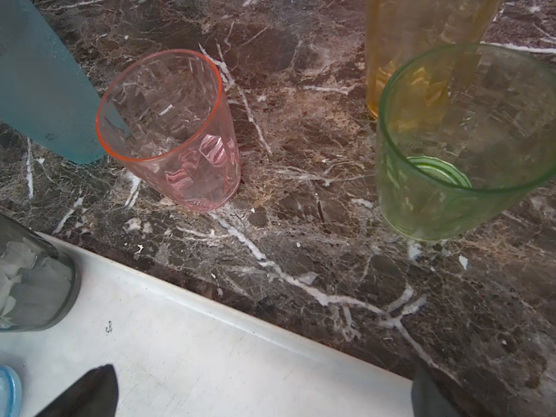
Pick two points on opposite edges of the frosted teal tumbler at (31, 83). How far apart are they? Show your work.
True size ≈ 7.2 cm
Edges: (4, 122), (62, 42)
Size in pixels = √((62 - 4)² + (122 - 42)²) = 99 px
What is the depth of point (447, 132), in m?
0.211
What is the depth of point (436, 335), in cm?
19.1
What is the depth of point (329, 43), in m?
0.308
